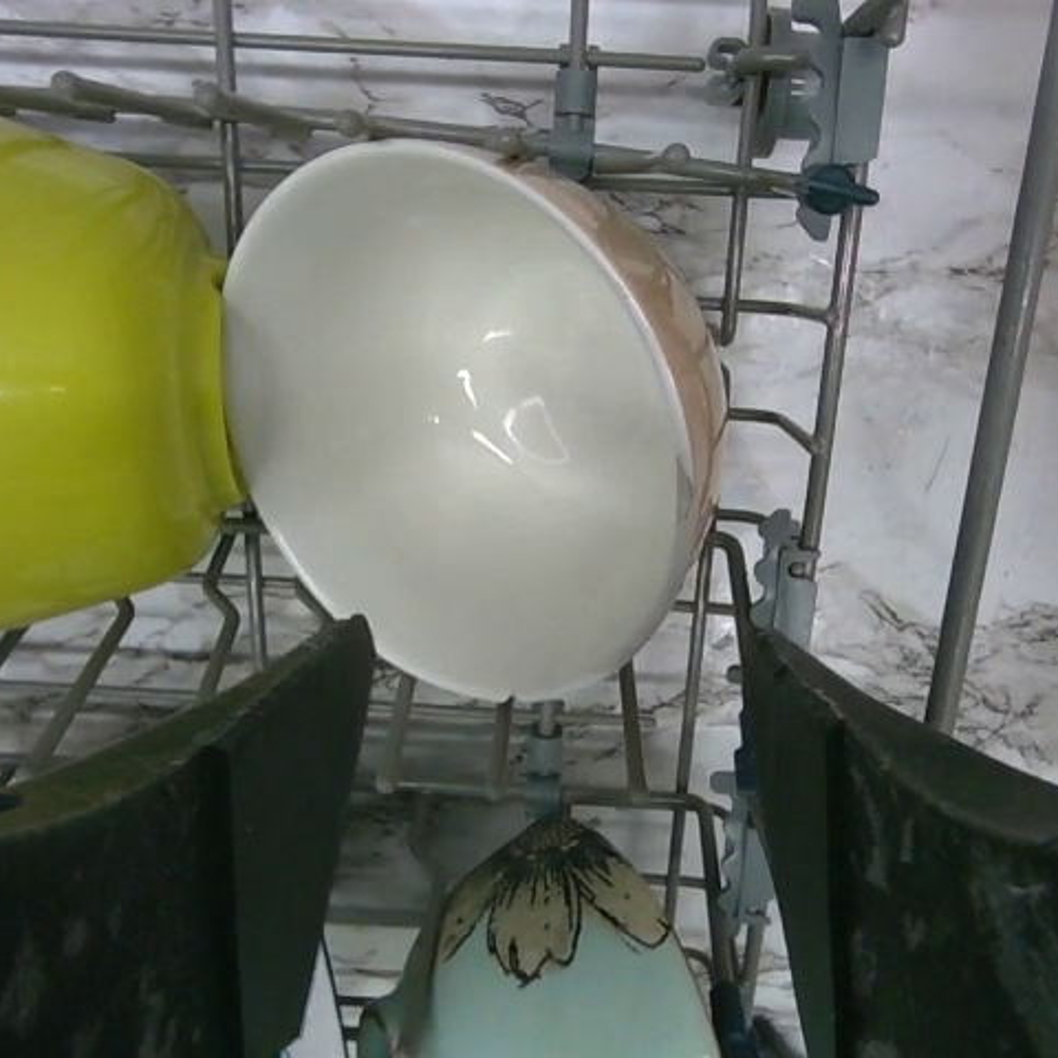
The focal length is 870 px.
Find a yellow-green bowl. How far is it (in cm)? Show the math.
Position in the image: (54, 461)
Opposite edges: (58, 139), (58, 613)
Span in pixels = 613 - 139 = 474 px
Real span: about 9.5 cm
Depth = focal length * real span / span in pixels = 870 * 9.5 / 474 = 17.4 cm
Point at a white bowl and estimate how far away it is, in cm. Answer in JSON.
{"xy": [479, 406], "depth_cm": 21.7}
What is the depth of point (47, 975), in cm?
6.3
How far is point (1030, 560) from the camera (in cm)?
29.3
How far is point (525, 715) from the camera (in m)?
0.30
